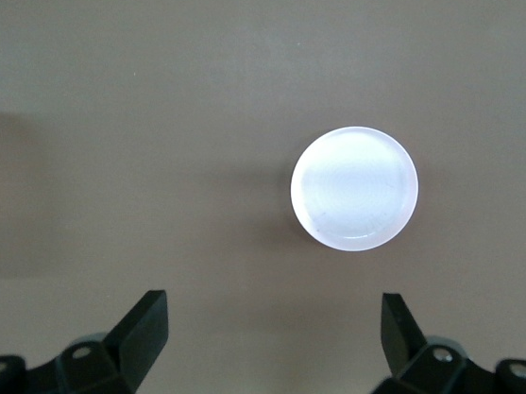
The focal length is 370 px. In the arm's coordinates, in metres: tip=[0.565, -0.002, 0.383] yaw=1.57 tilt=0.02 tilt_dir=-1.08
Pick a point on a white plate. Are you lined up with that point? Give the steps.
White plate: pixel (354, 189)
Where the gripper would land: (295, 178)
Gap right in the picture ≈ 0.087 m
Gap up in the picture ≈ -0.020 m
Picture right, in the arm's axes = (cos(yaw), sin(yaw)) = (cos(1.57), sin(1.57)) = (0.001, 1.000)
Picture up, in the arm's axes = (-sin(yaw), cos(yaw)) = (-1.000, 0.001)
Move = gap right · picture right + gap up · picture up = 0.087 · (0.001, 1.000) + (-0.020) · (-1.000, 0.001) = (0.020, 0.087) m
Target = tip + move = (0.565, -0.002) + (0.020, 0.087) = (0.585, 0.085) m
Length of the move = √(0.020² + 0.087²) = 0.089 m
Lined up (within 0.02 m)? 0.089 ≥ 0.02, so no
